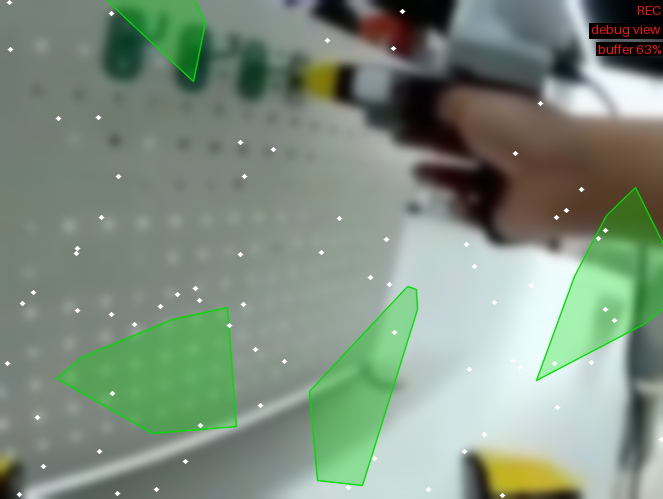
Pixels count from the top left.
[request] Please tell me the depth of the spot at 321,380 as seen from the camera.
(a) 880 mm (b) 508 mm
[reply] (b)
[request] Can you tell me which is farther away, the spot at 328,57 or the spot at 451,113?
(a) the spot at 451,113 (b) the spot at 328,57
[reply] (b)
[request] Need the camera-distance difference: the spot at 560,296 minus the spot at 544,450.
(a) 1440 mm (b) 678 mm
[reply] (b)
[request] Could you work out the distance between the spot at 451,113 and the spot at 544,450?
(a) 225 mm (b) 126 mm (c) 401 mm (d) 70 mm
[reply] (c)
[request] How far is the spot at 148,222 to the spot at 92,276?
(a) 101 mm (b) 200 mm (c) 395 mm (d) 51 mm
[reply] (d)
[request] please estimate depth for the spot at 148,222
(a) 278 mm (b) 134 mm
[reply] (a)
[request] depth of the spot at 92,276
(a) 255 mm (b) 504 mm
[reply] (a)
